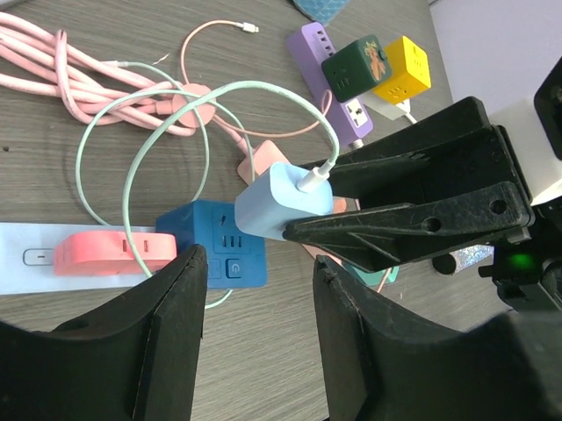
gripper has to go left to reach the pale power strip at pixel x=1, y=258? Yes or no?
Yes.
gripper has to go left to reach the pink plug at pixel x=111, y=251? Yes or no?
Yes.
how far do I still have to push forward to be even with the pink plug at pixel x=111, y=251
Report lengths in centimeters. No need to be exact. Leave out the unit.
4
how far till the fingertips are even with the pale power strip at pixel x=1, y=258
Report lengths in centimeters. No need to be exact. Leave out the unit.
4
